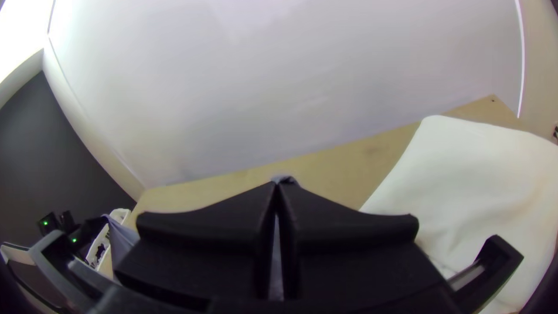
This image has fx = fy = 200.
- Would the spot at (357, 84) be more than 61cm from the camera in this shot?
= No
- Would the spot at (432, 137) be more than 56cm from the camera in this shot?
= No
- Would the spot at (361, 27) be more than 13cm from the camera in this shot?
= Yes
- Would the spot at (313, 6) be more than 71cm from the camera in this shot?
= No
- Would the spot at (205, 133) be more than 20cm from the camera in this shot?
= Yes
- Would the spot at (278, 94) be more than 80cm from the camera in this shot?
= No
